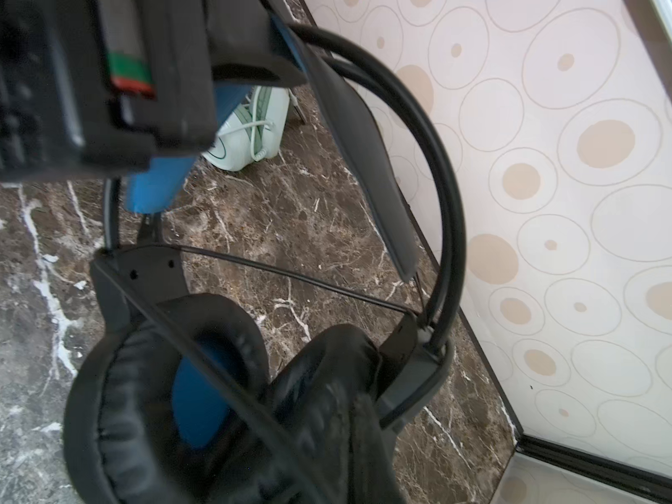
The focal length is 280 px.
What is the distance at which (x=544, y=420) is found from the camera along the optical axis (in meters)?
0.598

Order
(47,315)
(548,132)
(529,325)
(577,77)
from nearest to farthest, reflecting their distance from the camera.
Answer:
(47,315) < (577,77) < (548,132) < (529,325)

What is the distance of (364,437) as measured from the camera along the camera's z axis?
0.237 feet

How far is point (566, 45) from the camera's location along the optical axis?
34.0cm

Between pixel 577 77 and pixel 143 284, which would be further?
pixel 577 77

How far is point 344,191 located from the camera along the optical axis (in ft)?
1.755

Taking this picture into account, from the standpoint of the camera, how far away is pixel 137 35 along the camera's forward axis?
55 mm

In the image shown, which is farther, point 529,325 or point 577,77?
point 529,325

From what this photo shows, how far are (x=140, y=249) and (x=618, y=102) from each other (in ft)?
1.678

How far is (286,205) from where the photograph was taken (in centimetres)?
47.4

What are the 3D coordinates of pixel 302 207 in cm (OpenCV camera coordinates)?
(-5.6, -7.2, 48.7)

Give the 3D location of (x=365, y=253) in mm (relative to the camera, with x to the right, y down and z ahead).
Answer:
(57, 2, 526)

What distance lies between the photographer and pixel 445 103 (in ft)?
1.595

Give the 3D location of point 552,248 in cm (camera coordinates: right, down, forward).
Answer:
(36.2, -0.6, 45.2)

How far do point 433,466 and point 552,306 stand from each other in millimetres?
342

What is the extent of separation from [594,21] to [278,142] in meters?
0.415

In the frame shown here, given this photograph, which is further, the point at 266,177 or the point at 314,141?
the point at 314,141

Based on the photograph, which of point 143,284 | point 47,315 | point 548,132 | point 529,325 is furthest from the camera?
point 529,325

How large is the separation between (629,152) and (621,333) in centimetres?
26.6

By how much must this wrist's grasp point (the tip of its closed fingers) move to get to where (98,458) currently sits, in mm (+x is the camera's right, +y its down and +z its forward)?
(-99, 28, 25)

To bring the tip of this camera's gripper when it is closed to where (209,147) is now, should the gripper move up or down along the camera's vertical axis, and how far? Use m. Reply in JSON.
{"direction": "up", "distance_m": 0.073}

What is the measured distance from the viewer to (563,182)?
0.402 metres

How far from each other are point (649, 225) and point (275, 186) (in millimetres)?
531

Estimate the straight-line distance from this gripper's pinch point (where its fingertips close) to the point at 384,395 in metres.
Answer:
0.032

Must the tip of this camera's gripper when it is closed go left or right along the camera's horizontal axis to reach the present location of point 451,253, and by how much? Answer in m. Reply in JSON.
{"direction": "right", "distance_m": 0.043}

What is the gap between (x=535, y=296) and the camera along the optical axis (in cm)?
50.7
